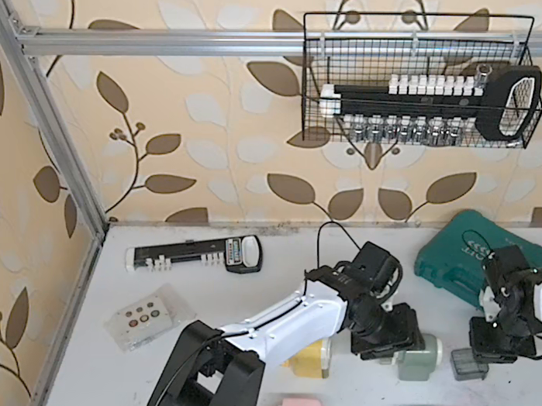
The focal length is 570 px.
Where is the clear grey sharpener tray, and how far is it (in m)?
(466, 369), 1.000 m
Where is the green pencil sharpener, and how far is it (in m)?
(415, 366), 0.956 m
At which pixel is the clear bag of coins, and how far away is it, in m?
(163, 309), 1.058 m
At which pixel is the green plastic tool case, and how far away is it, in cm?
(468, 251), 111.3 cm
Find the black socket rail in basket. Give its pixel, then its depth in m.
(502, 102), 0.847 m
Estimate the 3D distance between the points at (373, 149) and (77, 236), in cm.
63.7
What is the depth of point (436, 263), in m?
1.106
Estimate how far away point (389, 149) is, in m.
1.114
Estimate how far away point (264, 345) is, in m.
0.585
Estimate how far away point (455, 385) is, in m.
0.989
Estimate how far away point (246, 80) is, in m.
1.002
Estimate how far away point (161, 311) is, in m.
1.048
